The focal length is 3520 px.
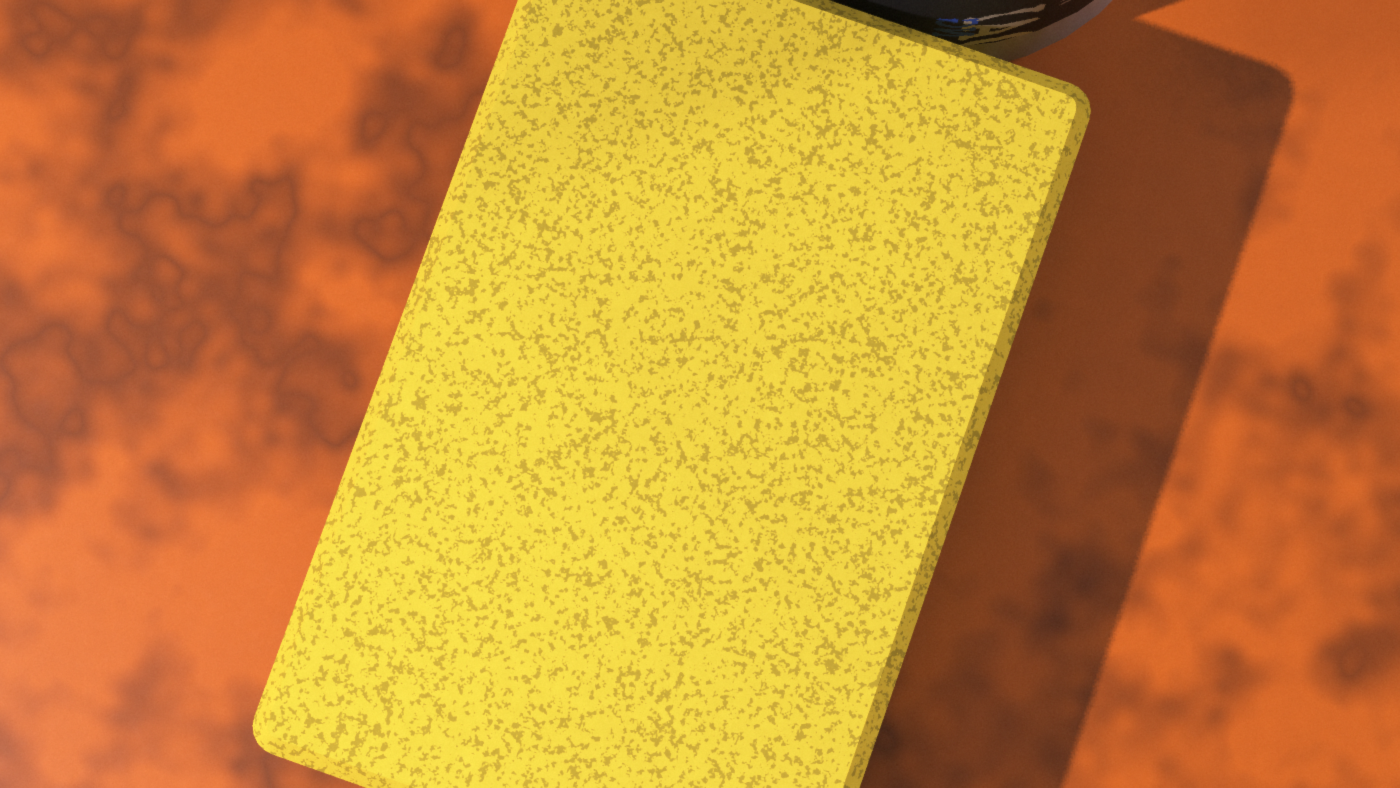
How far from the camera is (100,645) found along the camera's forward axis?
0.469m

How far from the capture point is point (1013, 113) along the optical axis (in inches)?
17.30

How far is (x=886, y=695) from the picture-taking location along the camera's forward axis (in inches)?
16.97

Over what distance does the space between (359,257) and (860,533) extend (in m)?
0.087

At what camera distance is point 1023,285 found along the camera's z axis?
1.435ft

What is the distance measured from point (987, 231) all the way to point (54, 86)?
0.434 feet

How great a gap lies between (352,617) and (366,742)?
0.015 metres

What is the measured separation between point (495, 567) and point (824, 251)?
56mm

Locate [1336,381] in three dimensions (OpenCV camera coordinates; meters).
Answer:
(0.086, -0.002, 0.474)

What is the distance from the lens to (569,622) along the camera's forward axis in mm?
431

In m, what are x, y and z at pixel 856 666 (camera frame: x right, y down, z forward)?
(0.019, 0.033, 0.430)

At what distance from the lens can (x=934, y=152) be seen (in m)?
0.439

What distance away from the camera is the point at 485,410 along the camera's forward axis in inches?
17.09

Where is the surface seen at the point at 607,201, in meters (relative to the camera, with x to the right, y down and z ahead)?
(-0.012, -0.024, 0.438)

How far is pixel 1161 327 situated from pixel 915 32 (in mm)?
61

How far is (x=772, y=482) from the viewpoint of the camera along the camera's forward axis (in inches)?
17.05

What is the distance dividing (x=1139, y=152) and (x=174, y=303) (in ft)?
0.434

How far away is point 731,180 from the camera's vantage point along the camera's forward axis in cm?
43.8
